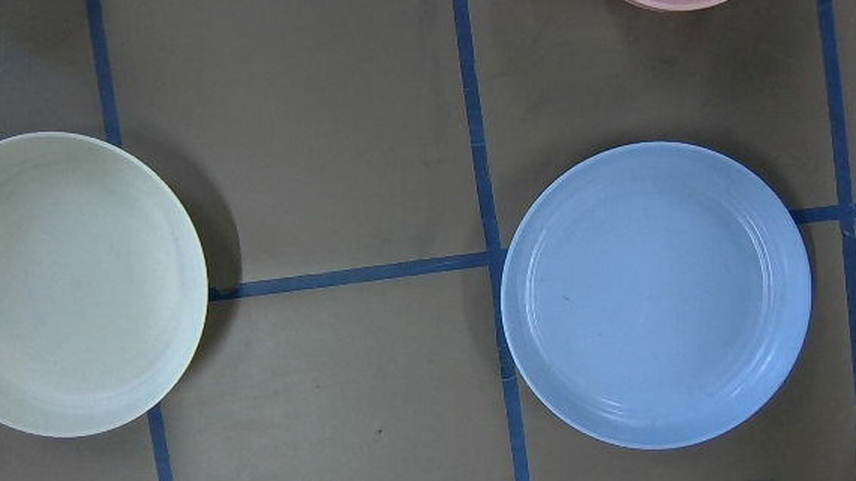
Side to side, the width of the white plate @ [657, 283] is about 20 cm.
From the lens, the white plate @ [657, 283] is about 47 cm away.
